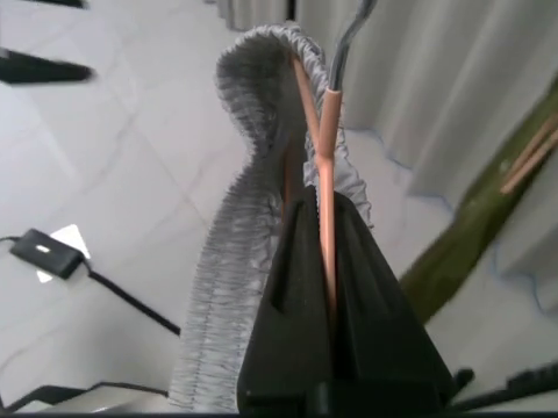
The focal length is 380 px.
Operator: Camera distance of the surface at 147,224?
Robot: 4.4ft
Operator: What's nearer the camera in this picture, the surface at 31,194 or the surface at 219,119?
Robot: the surface at 31,194
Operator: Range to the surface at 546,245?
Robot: 3.7ft
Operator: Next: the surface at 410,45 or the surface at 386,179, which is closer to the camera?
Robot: the surface at 410,45
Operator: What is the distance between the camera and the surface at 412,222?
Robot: 4.6ft
